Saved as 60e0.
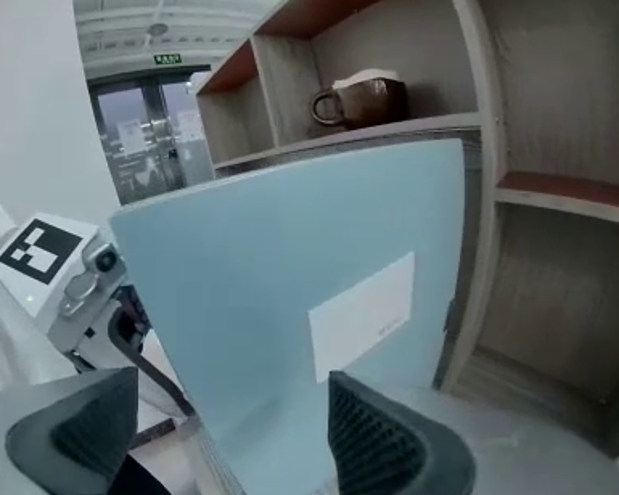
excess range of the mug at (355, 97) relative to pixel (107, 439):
0.25 metres
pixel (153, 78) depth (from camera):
2.54 metres
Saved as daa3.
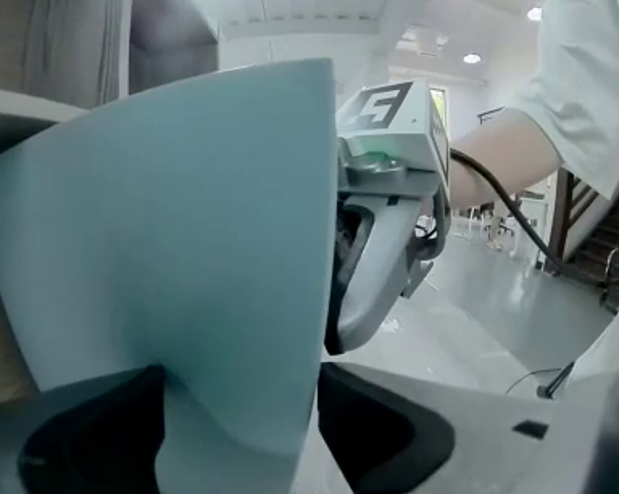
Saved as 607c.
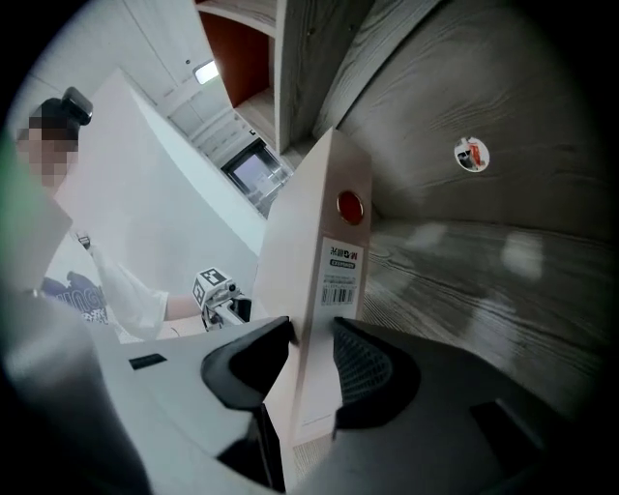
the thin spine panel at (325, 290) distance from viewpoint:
0.10 metres
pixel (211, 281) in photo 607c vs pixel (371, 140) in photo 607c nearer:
Pixel (371, 140) in photo 607c
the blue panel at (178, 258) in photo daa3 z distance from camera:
0.07 metres
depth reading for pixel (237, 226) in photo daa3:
0.07 metres
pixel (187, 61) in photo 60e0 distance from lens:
2.45 metres
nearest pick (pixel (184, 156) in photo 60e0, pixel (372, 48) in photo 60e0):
Pixel (372, 48) in photo 60e0
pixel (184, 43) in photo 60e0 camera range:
2.37 metres
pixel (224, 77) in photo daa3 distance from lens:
0.06 metres
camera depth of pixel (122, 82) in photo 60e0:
2.26 metres
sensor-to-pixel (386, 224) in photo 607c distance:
0.38 metres
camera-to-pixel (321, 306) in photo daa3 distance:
0.07 metres
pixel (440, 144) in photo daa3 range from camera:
0.15 metres
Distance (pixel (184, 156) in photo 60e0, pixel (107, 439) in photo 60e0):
3.85 metres
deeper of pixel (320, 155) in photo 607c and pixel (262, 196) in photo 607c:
Pixel (262, 196) in photo 607c
